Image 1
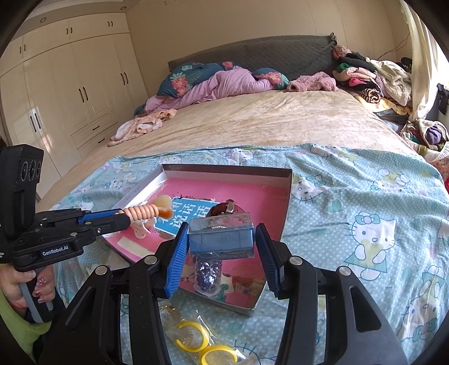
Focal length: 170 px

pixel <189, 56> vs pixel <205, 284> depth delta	1.67 metres
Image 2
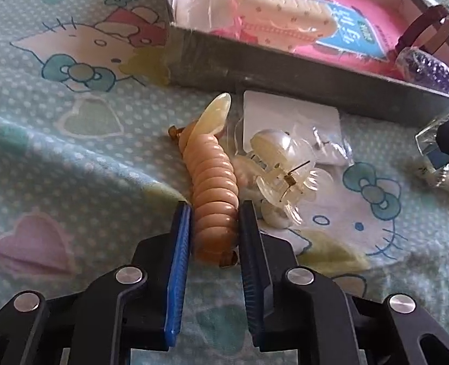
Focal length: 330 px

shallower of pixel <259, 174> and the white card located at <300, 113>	pixel <259, 174>
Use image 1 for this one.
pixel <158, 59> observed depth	2.04 metres
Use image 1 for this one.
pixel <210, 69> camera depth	1.33 metres
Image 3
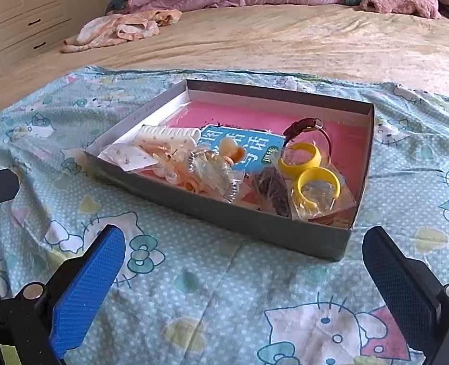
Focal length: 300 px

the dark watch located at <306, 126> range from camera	0.26 metres
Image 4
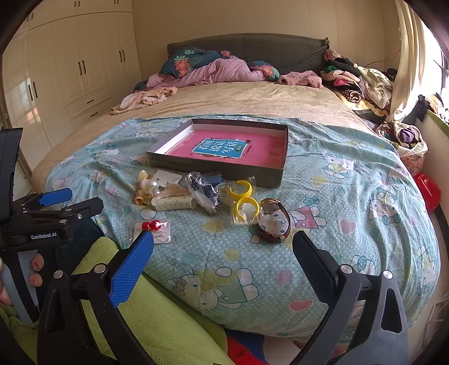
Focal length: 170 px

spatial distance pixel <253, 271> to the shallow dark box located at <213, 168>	0.20 metres
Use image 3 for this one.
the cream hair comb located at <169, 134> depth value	0.33 metres
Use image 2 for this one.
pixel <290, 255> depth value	0.09 metres
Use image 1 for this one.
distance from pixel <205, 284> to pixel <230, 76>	1.50 metres
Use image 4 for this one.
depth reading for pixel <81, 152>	0.52 metres
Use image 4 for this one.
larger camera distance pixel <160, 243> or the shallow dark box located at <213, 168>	the shallow dark box located at <213, 168>
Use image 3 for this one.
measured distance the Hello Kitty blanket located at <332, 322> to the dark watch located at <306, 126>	0.17 metres
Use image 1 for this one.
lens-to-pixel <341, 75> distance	1.03 metres
